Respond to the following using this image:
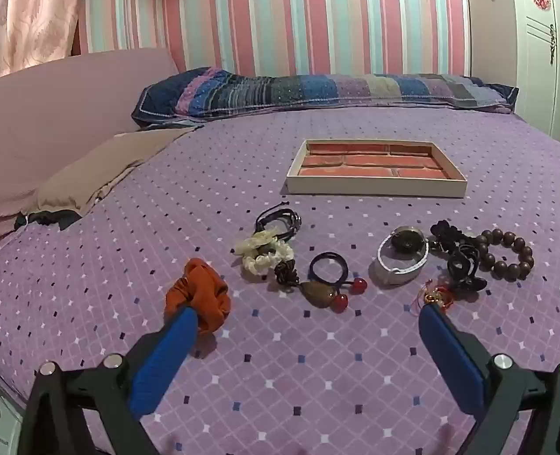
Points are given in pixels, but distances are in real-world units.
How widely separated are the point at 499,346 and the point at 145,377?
0.301 m

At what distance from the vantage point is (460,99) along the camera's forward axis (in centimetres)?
110.8

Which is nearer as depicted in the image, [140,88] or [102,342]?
[102,342]

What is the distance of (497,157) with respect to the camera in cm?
56.9

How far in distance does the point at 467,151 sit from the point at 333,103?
2.435 feet

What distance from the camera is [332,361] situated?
22.5cm

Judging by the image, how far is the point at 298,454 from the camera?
0.524ft

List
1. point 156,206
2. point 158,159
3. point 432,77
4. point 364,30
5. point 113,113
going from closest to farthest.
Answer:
point 156,206 < point 158,159 < point 113,113 < point 432,77 < point 364,30

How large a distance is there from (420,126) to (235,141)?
64.8 cm

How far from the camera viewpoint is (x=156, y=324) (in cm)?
27.3

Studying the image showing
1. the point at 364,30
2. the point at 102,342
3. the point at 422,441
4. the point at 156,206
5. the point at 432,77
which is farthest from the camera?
the point at 364,30

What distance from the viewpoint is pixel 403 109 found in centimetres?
111.6

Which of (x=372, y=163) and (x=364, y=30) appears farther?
(x=364, y=30)

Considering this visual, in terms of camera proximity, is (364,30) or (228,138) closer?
(228,138)

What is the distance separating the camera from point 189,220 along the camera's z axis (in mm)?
446

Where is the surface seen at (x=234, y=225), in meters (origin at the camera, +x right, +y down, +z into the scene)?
(-0.072, -0.003, 0.420)

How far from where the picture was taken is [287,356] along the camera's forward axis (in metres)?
0.235

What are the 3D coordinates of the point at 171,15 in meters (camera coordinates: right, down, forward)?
(-0.885, -1.608, 1.471)

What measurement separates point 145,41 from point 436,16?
2133mm

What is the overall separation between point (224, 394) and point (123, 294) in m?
0.197

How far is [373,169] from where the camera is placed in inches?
21.40

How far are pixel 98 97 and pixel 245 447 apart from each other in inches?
57.33

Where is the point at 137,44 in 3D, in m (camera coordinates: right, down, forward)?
(-1.019, -1.234, 1.346)
